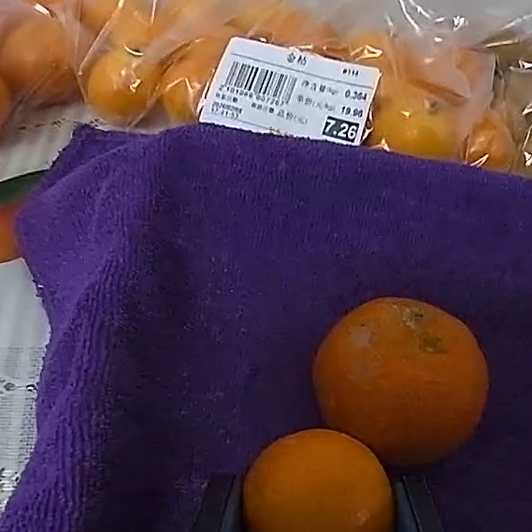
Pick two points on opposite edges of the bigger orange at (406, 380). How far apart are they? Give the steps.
True span ≈ 4.1 cm
Edge pixels: (330, 331), (476, 426)
Apparent span = √((476 - 330)² + (426 - 331)²) = 174 px
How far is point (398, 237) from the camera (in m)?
0.162
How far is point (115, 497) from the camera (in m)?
0.103
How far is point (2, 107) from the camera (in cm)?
18.1
